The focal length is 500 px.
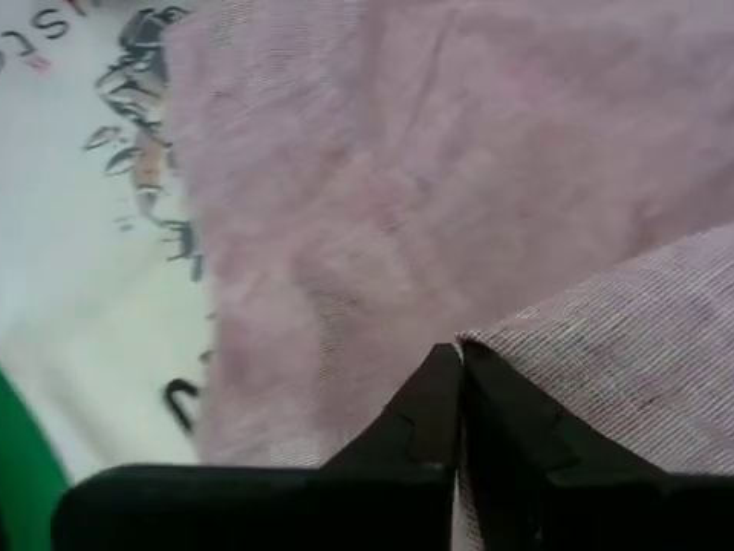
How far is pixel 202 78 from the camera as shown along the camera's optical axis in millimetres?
221

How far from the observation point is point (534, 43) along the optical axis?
0.218 metres

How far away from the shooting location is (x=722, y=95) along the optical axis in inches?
7.57

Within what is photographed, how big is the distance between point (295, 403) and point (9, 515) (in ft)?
0.515

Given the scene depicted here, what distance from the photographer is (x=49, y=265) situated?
0.248m

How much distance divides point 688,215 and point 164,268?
0.767ft

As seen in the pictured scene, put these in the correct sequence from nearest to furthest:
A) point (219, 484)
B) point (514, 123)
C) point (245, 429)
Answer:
point (219, 484), point (245, 429), point (514, 123)

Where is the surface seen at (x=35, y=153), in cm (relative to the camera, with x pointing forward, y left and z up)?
(26.5, 17.0, 6.3)

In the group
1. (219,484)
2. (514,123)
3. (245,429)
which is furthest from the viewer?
(514,123)

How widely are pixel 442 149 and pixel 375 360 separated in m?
0.099

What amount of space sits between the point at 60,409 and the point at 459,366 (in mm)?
216

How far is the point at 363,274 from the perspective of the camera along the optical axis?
0.202 meters

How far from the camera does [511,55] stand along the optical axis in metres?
0.224

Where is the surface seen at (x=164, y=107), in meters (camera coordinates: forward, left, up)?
(0.264, 0.105, 0.087)

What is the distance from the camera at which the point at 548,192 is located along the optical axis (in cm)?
21.0

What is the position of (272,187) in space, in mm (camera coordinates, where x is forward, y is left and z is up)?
(227, 42, 40)

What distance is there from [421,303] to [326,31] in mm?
124

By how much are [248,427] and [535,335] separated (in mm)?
107

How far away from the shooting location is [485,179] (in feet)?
0.700

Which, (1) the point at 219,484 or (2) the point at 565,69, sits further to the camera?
(2) the point at 565,69

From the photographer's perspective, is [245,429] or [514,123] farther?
[514,123]

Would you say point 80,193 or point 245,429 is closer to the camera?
point 245,429

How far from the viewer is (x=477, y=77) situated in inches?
8.97
